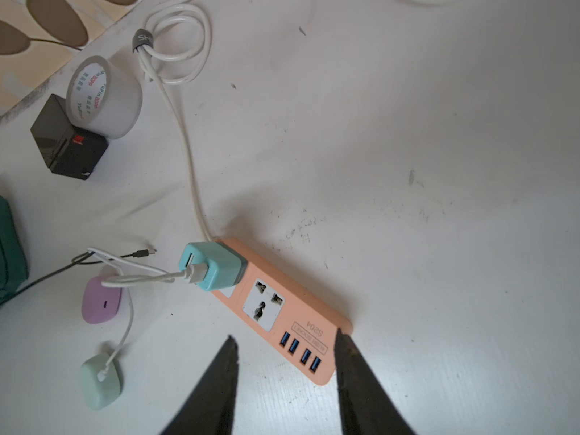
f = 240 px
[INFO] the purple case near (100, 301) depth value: 313 millimeters.
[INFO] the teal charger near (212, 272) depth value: 198 millimeters.
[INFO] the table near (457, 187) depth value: 210 millimeters.
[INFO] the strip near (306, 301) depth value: 220 millimeters.
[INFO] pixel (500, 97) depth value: 205 millimeters.
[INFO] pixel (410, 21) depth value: 235 millimeters.
